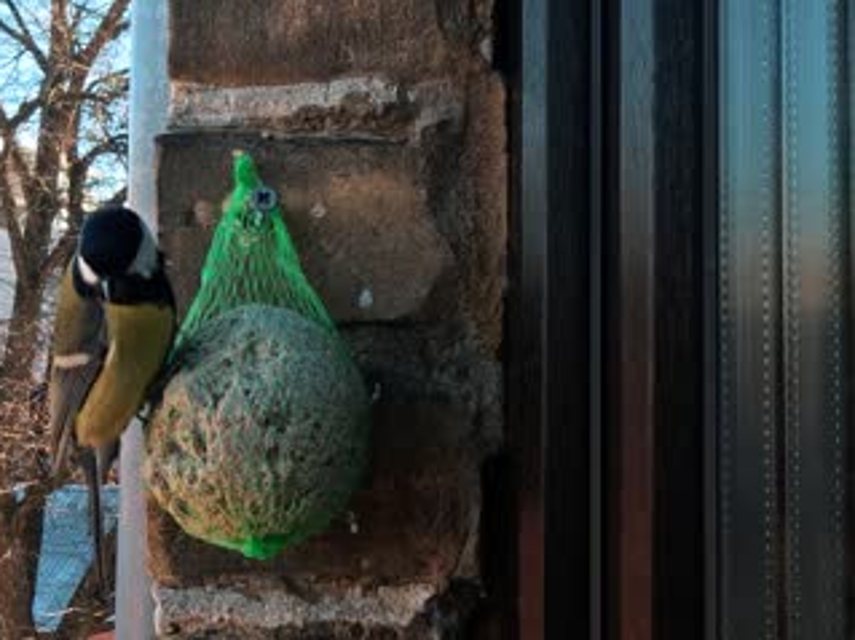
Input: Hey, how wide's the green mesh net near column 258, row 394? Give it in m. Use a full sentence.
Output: A gripper closing on the green mesh net near column 258, row 394 needs an opening of about 0.064 metres.
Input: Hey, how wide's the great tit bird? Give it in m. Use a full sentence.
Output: A gripper closing on the great tit bird needs an opening of about 0.039 metres.
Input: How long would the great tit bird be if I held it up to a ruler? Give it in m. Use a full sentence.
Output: The actual length of the great tit bird is close to 0.136 metres.
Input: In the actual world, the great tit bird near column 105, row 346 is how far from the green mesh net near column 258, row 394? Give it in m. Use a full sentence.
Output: The straight-line distance between the great tit bird near column 105, row 346 and the green mesh net near column 258, row 394 is 0.100 metres.
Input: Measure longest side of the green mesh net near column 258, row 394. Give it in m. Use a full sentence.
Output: The longest measurement of the green mesh net near column 258, row 394 is around 0.129 metres.
